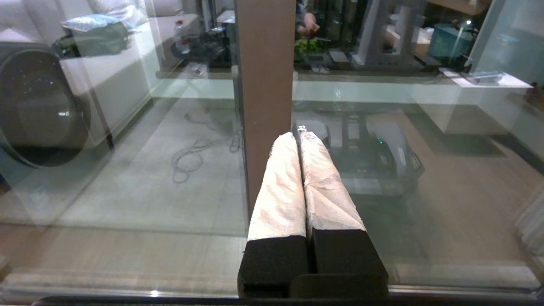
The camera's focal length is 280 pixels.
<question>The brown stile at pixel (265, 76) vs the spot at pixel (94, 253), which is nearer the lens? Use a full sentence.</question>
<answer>When the brown stile at pixel (265, 76) and the spot at pixel (94, 253) are compared by distance to the camera, the closer is the brown stile at pixel (265, 76).</answer>
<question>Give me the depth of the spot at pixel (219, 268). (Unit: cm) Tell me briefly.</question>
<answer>The depth of the spot at pixel (219, 268) is 104.2 cm.</answer>
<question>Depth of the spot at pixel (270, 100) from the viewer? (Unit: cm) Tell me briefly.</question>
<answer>The depth of the spot at pixel (270, 100) is 41.2 cm.</answer>
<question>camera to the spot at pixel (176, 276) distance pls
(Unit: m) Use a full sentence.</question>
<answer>Seen from the camera, the spot at pixel (176, 276) lies at a depth of 1.025 m.</answer>
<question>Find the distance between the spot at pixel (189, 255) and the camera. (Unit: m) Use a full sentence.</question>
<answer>In camera coordinates, the spot at pixel (189, 255) has a depth of 1.092 m.</answer>
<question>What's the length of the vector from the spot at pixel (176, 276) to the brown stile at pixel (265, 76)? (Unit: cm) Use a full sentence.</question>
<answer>As the crow flies, the spot at pixel (176, 276) to the brown stile at pixel (265, 76) is 91.8 cm.</answer>
